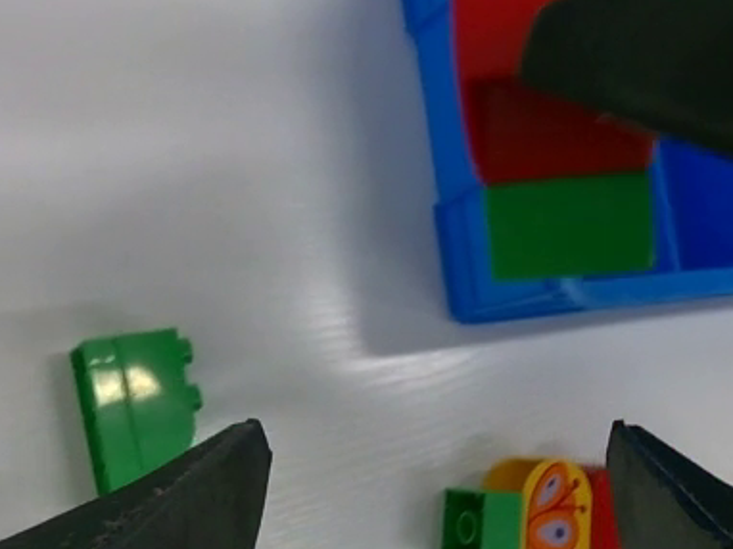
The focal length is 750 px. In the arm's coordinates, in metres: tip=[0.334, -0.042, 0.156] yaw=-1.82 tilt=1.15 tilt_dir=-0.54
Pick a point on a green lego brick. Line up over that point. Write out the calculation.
Green lego brick: pixel (561, 227)
Going straight down, the gripper lands at: (223, 466)
Gap right in the image ≈ 0.012 m
Gap up in the image ≈ 0.039 m
Image right, in the arm's axes = (cos(yaw), sin(yaw)) = (cos(-1.82), sin(-1.82)) = (-0.247, -0.969)
Image up, in the arm's axes = (-sin(yaw), cos(yaw)) = (0.969, -0.247)
Move = gap right × image right + gap up × image up = 0.012 × (-0.247, -0.969) + 0.039 × (0.969, -0.247) = (0.035, -0.021) m
New position = tip + move = (0.334, -0.042) + (0.035, -0.021) = (0.369, -0.063) m
Length of the move = √(0.035² + (-0.021)²) = 0.041 m
Lined up before moving (within 0.02 m)? 0.041 ≥ 0.02, so no
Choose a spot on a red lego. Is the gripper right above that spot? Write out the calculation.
Red lego: pixel (530, 135)
Going straight down, the gripper lands at: (223, 466)
Gap right in the image ≈ -0.001 m
Gap up in the image ≈ 0.051 m
Image right, in the arm's axes = (cos(yaw), sin(yaw)) = (cos(-1.82), sin(-1.82)) = (-0.247, -0.969)
Image up, in the arm's axes = (-sin(yaw), cos(yaw)) = (0.969, -0.247)
Move = gap right × image right + gap up × image up = -0.001 × (-0.247, -0.969) + 0.051 × (0.969, -0.247) = (0.050, -0.012) m
New position = tip + move = (0.334, -0.042) + (0.050, -0.012) = (0.384, -0.054) m
Length of the move = √(0.050² + (-0.012)²) = 0.051 m
Lined up (within 0.02 m)? 0.051 ≥ 0.02, so no
